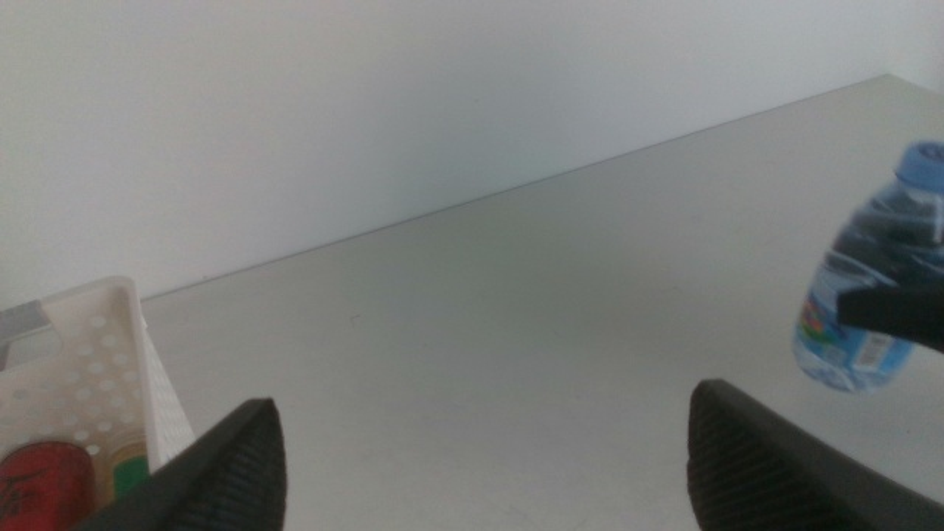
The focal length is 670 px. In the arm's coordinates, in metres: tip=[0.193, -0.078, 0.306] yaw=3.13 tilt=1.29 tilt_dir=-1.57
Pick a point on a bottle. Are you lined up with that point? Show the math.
Bottle: at (887, 252)
Where the gripper would land, going straight down: below the image
Error right in the image ~ 0.209 m
Error up in the image ~ 0.210 m
Image right, in the arm's axes = (cos(yaw), sin(yaw)) = (cos(3.13), sin(3.13)) = (-1.000, 0.012)
Image up, in the arm's axes = (-sin(yaw), cos(yaw)) = (-0.012, -1.000)
Move = error right * image right + error up * image up = 0.209 * (-1.000, 0.012) + 0.210 * (-0.012, -1.000) = (-0.212, -0.207) m
New position = tip + move = (0.193, -0.078) + (-0.212, -0.207) = (-0.019, -0.285) m
Length of the move = sqrt((-0.212)**2 + (-0.207)**2) = 0.296 m
Lined up (within 0.02 m)? 0.296 >= 0.02, so no
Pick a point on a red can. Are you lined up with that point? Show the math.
Red can: at (47, 472)
Where the gripper would land, going straight down: below the image
Error right in the image ~ -0.285 m
Error up in the image ~ 0.181 m
Image right, in the arm's axes = (cos(yaw), sin(yaw)) = (cos(3.13), sin(3.13)) = (-1.000, 0.012)
Image up, in the arm's axes = (-sin(yaw), cos(yaw)) = (-0.012, -1.000)
Move = error right * image right + error up * image up = -0.285 * (-1.000, 0.012) + 0.181 * (-0.012, -1.000) = (0.283, -0.184) m
New position = tip + move = (0.193, -0.078) + (0.283, -0.184) = (0.476, -0.262) m
Length of the move = sqrt(0.283**2 + (-0.184)**2) = 0.338 m
Lined up (within 0.02 m)? 0.338 >= 0.02, so no
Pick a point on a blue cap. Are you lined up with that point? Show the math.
Blue cap: at (919, 171)
Where the gripper would land, going straight down: below the image
Error right in the image ~ 0.223 m
Error up in the image ~ 0.228 m
Image right, in the arm's axes = (cos(yaw), sin(yaw)) = (cos(3.13), sin(3.13)) = (-1.000, 0.012)
Image up, in the arm's axes = (-sin(yaw), cos(yaw)) = (-0.012, -1.000)
Move = error right * image right + error up * image up = 0.223 * (-1.000, 0.012) + 0.228 * (-0.012, -1.000) = (-0.226, -0.225) m
New position = tip + move = (0.193, -0.078) + (-0.226, -0.225) = (-0.033, -0.303) m
Length of the move = sqrt((-0.226)**2 + (-0.225)**2) = 0.319 m
Lined up (within 0.02 m)? 0.319 >= 0.02, so no
